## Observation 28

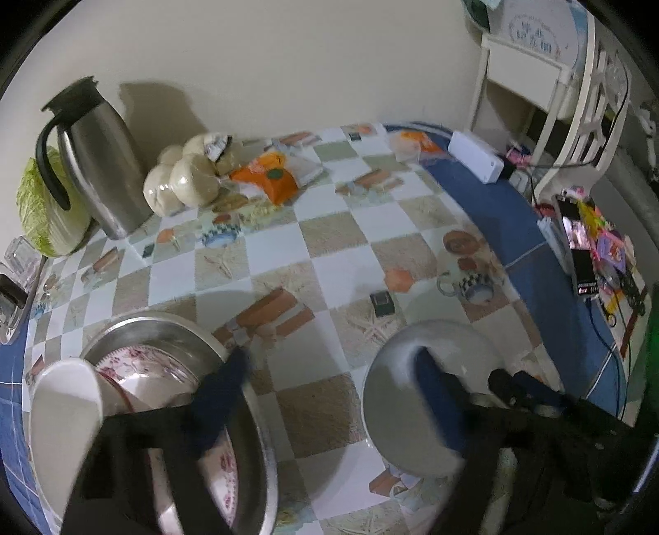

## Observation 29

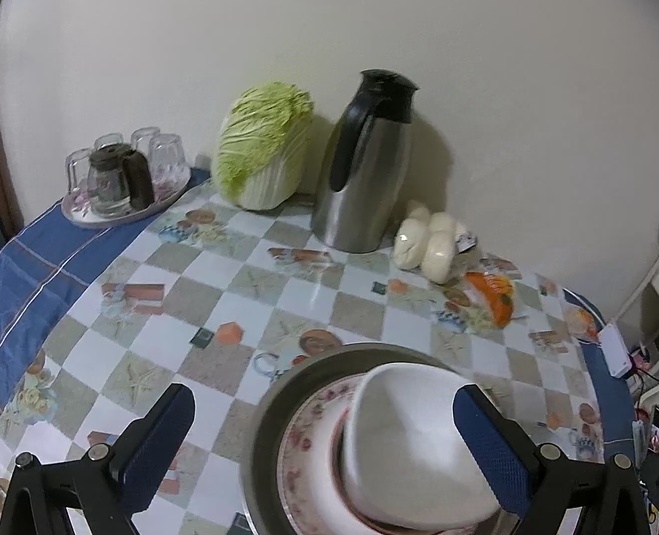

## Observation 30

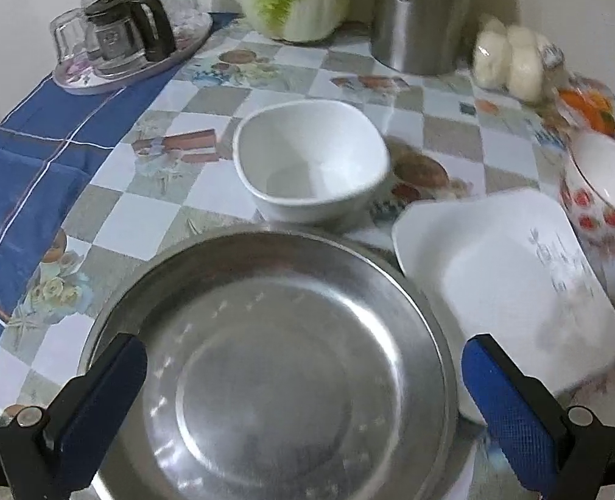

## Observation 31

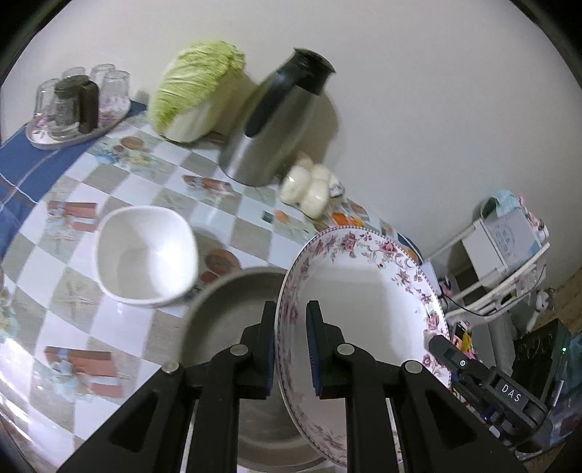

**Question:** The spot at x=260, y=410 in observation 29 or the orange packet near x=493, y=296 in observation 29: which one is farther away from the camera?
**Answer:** orange packet near x=493, y=296 in observation 29

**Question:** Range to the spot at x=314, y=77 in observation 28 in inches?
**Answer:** 13.3

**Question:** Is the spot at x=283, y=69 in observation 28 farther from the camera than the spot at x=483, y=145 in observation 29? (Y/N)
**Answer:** N

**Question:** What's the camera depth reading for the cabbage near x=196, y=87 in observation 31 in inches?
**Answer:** 10.4

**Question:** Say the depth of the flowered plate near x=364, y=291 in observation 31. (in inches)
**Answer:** 7.1

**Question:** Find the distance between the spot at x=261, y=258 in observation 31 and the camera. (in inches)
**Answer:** 13.2

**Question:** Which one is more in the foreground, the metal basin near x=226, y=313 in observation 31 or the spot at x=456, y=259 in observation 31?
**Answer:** metal basin near x=226, y=313 in observation 31

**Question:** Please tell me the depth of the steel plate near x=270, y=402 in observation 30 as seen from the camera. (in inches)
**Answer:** 8.9

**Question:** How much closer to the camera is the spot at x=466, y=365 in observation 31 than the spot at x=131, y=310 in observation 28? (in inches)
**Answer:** 4.3

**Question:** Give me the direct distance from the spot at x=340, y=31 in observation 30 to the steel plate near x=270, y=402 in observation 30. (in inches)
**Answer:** 20.1

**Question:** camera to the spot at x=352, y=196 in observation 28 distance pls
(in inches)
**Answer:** 12.6

